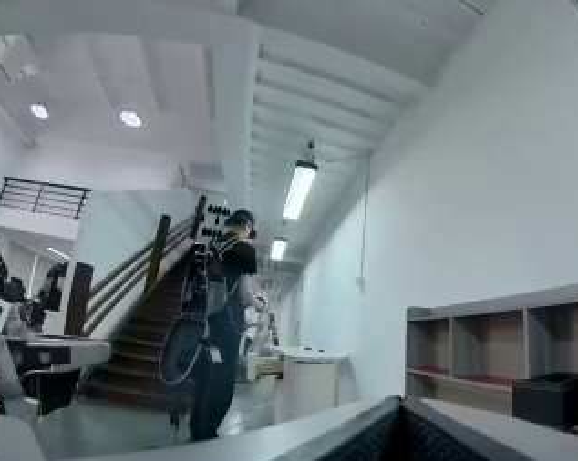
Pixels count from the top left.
### From this vantage point, how far off is the surface at (402, 354), in meters? Number only.
1.31

### From this vantage point, how far off is the surface at (383, 214), in meters? Number only.
1.98

### From this vantage point, how far off is the surface at (378, 219), in meters? Number only.
2.05

### From this vantage point, how far off is the surface at (376, 345), in meters? Number only.
1.66

### From this vantage point, how far off is the surface at (338, 186), in meters? Number only.
3.44

### From this vantage point, how far off is the surface at (464, 97), in meters? Number only.
1.18

### In this picture, how far from the camera is the surface at (489, 288), in meters? Number only.
0.78

### Give me the direct distance from the surface at (378, 219) to the surface at (464, 97). I need it in meters. Number only.
1.09

